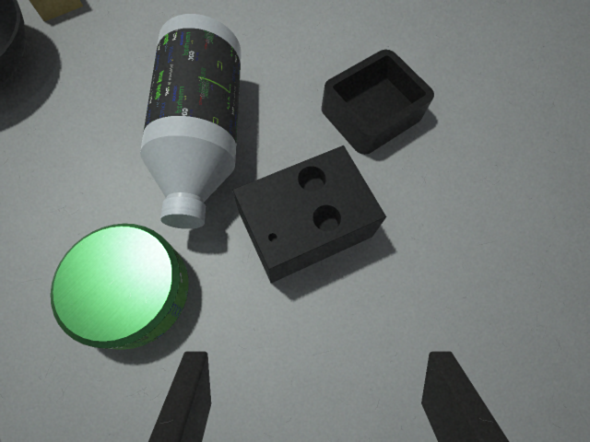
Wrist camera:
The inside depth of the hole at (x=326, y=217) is 0.6 in.
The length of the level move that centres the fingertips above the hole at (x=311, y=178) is 5.1 in.
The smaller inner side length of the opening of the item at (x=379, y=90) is 2.1 in.
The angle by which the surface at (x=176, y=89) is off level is 7 deg.
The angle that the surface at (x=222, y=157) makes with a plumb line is 22 deg.
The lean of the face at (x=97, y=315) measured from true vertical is 90 deg.
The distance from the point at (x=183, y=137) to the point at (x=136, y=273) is 3.8 in.
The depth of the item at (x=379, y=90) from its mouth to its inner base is 0.9 in.
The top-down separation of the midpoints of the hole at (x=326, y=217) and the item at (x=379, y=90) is 5.3 in.
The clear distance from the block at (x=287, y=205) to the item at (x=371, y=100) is 1.2 in.
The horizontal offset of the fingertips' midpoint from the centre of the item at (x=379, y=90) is 9.2 in.
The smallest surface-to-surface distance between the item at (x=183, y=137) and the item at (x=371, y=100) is 2.8 in.
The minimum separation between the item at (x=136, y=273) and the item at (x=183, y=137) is 0.3 in.
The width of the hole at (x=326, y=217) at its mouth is 0.8 in.
